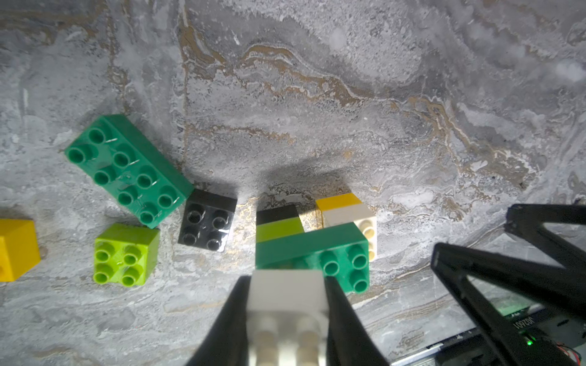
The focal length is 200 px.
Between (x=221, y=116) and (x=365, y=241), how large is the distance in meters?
0.116

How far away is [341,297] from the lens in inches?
3.11

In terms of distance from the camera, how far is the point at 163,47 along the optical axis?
12.4 cm

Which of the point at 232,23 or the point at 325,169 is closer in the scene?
the point at 232,23

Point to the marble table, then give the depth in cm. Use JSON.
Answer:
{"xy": [349, 95], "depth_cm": 14.6}

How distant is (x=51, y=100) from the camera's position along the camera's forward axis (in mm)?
125

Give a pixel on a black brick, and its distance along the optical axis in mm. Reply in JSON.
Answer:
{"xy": [207, 220], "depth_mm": 139}

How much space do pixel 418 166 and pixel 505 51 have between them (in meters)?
0.096

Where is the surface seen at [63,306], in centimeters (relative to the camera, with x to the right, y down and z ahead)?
(-18.0, 9.9, 16.4)

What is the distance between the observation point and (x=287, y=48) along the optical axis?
0.133m

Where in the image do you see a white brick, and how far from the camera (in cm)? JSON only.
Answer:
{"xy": [287, 296], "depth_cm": 7.6}

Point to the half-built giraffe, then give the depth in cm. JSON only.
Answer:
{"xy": [312, 250], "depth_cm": 11.2}

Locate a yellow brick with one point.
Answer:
(16,248)

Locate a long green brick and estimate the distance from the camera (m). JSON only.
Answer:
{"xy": [127, 168], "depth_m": 0.124}

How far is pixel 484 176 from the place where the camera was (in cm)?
18.1

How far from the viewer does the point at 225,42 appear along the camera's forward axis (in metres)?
0.128

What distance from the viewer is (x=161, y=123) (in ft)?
0.448

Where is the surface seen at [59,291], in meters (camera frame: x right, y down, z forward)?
(-0.179, 0.086, 0.161)

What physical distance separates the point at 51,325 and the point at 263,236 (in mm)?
198

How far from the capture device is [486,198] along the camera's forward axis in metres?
0.188

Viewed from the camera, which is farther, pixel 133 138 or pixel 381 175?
pixel 381 175

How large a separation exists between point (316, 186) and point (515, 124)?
0.173 metres

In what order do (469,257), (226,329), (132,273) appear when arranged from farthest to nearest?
1. (132,273)
2. (469,257)
3. (226,329)
